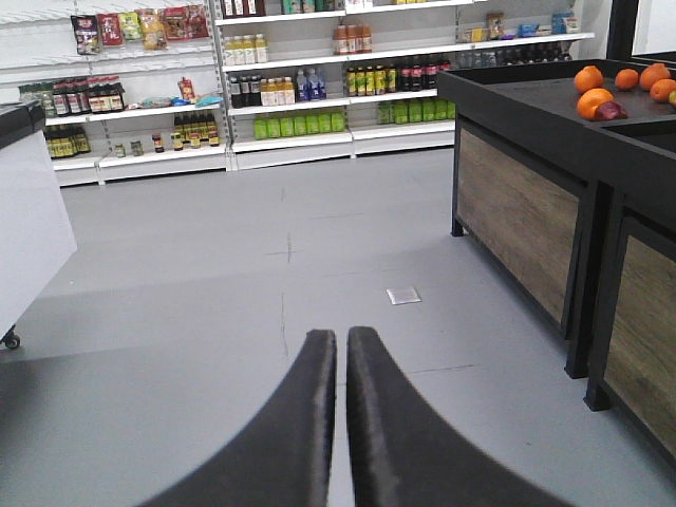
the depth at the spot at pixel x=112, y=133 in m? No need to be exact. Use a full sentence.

The distance from the camera to the spot at pixel x=112, y=133 is 4.1 meters.

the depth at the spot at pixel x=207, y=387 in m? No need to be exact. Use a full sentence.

The distance from the camera to the spot at pixel x=207, y=387 is 1.6 meters.

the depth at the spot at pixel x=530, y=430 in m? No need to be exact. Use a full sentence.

The distance from the camera to the spot at pixel x=530, y=430 is 1.4 meters.

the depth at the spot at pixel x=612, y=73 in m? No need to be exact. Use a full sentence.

The distance from the camera to the spot at pixel x=612, y=73 is 2.1 meters.

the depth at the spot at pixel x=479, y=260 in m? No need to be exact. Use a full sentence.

The distance from the camera to the spot at pixel x=479, y=260 is 2.3 meters.

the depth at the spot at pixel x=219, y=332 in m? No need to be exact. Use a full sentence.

The distance from the camera to the spot at pixel x=219, y=332 is 1.9 meters.

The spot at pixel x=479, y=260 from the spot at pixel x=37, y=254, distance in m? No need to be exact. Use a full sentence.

distance from the spot at pixel x=479, y=260 to the spot at pixel x=37, y=254 is roughly 1.7 meters

